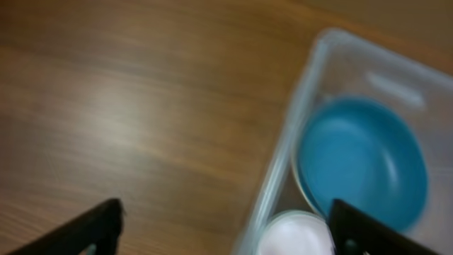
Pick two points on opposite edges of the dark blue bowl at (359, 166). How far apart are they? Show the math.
Physical span: about 19.7 cm
Edge pixels: (296, 148), (426, 173)
Span in pixels = sqrt((426 - 296)^2 + (173 - 148)^2) = 132 px
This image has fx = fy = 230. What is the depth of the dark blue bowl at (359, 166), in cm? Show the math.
Distance from the camera = focal length * physical span / span in pixels = 230 * 19.7 / 132 = 34.3 cm
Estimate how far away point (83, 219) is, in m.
0.07
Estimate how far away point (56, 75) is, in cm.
39.1
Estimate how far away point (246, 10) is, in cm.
45.8
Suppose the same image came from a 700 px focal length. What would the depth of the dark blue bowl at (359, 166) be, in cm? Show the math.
Distance from the camera = focal length * physical span / span in pixels = 700 * 19.7 / 132 = 104.5 cm
